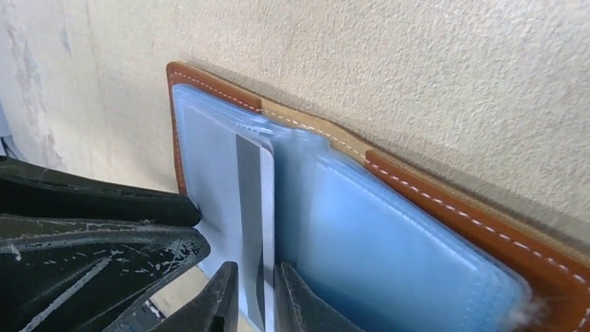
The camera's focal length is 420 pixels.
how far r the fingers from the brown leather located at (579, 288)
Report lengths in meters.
0.096 meters
